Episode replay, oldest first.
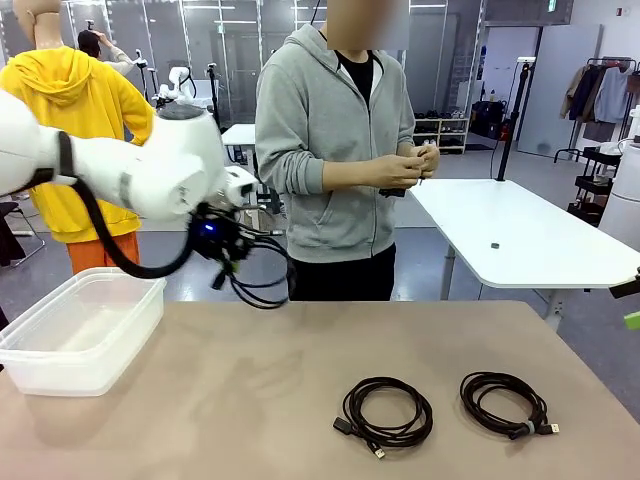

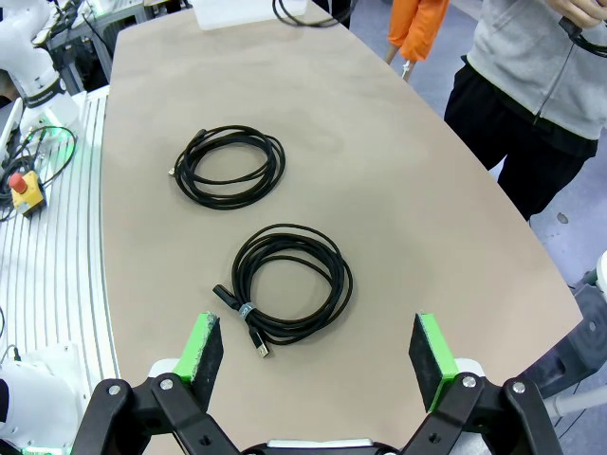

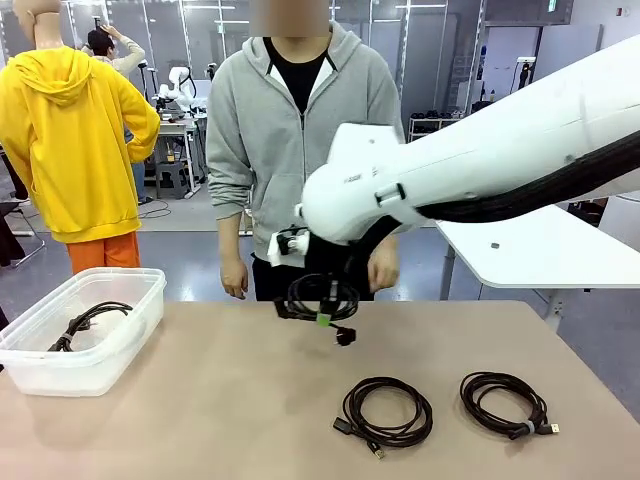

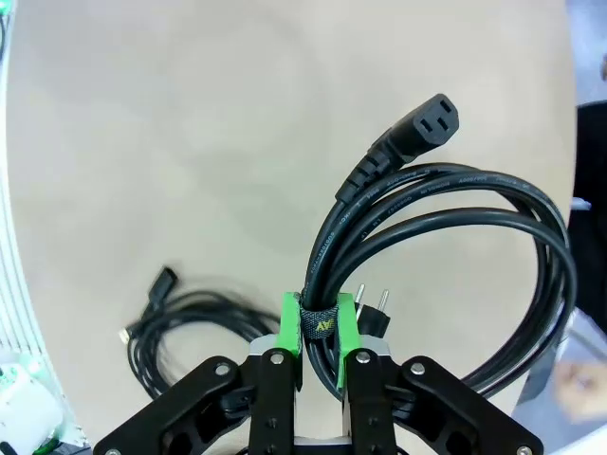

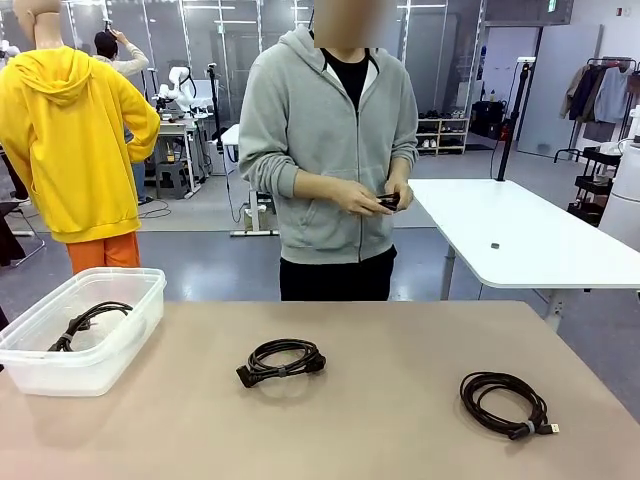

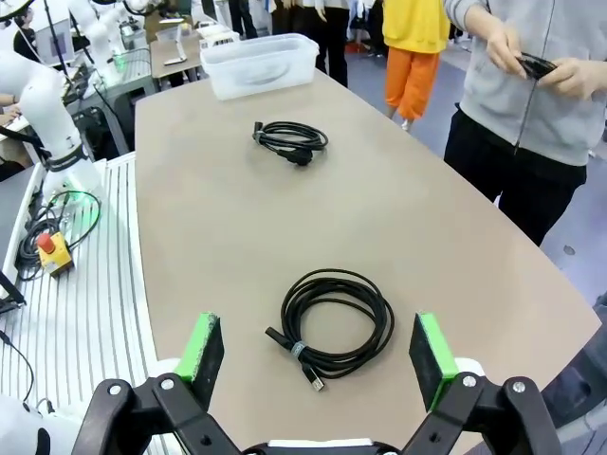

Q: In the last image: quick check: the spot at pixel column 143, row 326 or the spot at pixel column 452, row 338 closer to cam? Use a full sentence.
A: Measured from the camera, the closer of the spot at pixel column 143, row 326 and the spot at pixel column 452, row 338 is the spot at pixel column 452, row 338.
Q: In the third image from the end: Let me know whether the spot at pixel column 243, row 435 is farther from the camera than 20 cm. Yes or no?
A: yes
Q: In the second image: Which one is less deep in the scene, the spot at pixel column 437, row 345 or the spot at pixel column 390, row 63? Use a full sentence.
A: Out of the spot at pixel column 437, row 345 and the spot at pixel column 390, row 63, closest to the camera is the spot at pixel column 437, row 345.
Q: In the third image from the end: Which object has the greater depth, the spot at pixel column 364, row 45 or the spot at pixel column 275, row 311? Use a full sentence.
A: When the spot at pixel column 364, row 45 and the spot at pixel column 275, row 311 are compared by camera distance, the farther is the spot at pixel column 275, row 311.
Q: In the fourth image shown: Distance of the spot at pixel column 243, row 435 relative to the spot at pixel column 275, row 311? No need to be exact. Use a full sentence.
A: The direct distance between the spot at pixel column 275, row 311 and the spot at pixel column 243, row 435 works out to 17 cm.
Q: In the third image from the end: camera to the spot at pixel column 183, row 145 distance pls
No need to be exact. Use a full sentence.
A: The estimated depth of the spot at pixel column 183, row 145 from the camera is 26 cm.
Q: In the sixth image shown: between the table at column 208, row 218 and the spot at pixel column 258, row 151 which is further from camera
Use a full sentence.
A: Between the table at column 208, row 218 and the spot at pixel column 258, row 151, the greater distance from the camera belongs to the spot at pixel column 258, row 151.
